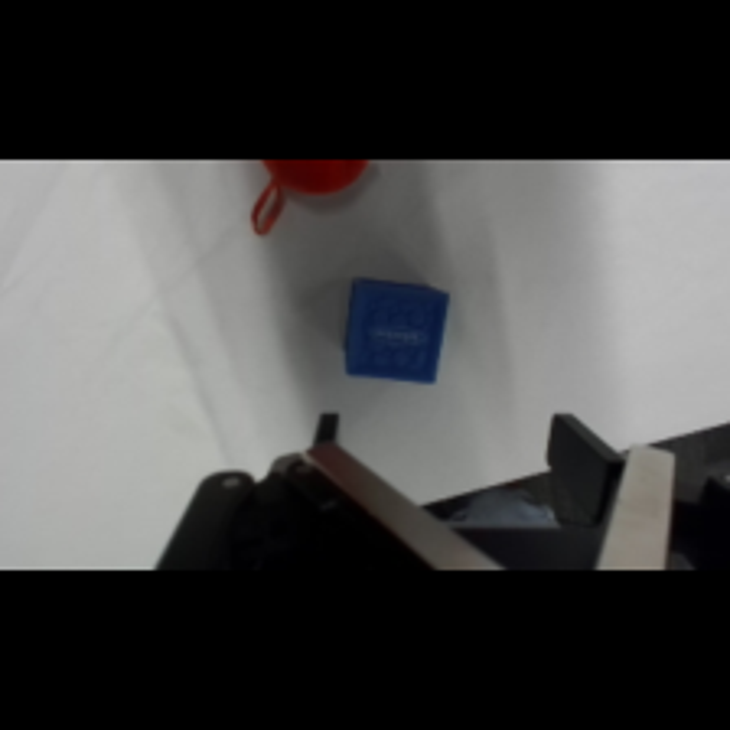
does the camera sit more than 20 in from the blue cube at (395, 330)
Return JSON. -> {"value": false}
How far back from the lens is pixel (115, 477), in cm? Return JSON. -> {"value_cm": 29.7}
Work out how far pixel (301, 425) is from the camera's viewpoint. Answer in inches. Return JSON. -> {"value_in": 11.6}
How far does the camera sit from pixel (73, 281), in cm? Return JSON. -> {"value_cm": 25.9}
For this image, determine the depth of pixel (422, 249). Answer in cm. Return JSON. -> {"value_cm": 26.5}
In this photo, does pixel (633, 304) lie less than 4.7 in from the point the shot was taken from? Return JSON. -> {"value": false}
